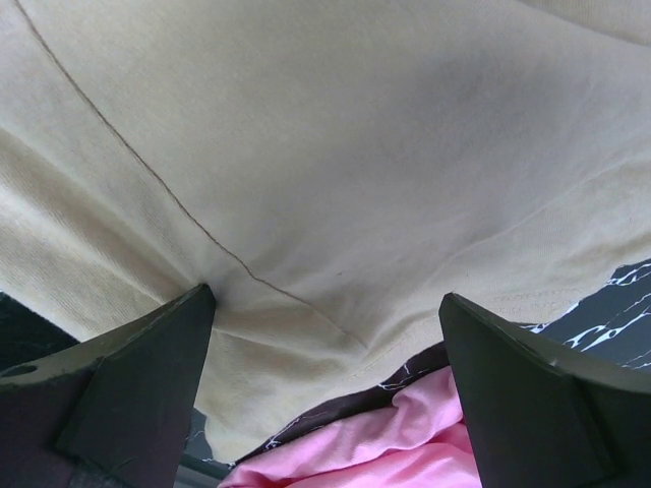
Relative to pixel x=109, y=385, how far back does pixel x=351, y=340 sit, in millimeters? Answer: about 97mm
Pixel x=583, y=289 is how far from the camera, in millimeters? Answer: about 198mm
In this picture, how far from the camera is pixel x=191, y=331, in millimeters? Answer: about 125mm
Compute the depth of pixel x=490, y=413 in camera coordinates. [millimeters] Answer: about 106mm
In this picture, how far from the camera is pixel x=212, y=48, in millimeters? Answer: about 102mm
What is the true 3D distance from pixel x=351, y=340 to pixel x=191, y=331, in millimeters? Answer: about 75mm
